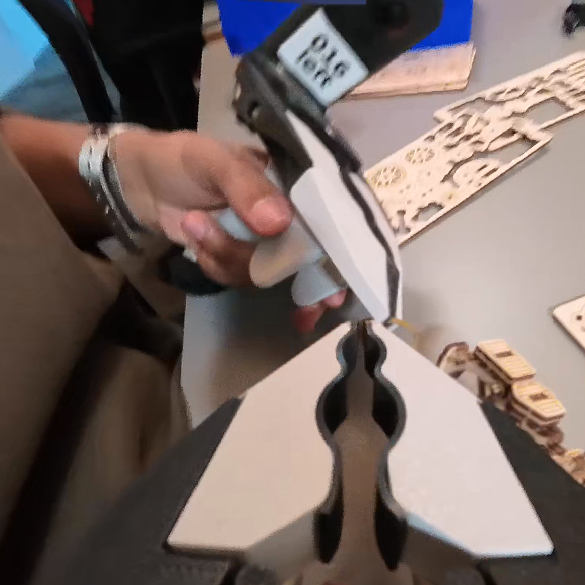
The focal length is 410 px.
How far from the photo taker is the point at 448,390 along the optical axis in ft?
0.30

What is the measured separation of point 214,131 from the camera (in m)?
0.50

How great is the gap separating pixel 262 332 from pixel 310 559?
7.58 inches

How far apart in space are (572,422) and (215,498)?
16.3cm

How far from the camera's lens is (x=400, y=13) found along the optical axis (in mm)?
214

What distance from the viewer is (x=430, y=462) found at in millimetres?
71

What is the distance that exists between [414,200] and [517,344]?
14.5 cm

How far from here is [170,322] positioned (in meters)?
0.32

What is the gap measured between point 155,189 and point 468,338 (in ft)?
0.63

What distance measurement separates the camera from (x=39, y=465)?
0.16 metres

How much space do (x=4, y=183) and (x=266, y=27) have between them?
426 millimetres

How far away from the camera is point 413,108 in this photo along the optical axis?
0.41 metres

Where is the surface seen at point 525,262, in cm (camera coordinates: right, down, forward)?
(14.1, -1.7, 23.0)

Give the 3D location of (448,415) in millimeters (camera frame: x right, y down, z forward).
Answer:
(35, 28, 82)

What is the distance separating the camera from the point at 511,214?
0.867ft

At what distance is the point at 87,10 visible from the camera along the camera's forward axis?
101.3 centimetres

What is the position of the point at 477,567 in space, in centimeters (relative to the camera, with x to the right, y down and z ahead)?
(2.8, 4.2, 5.2)
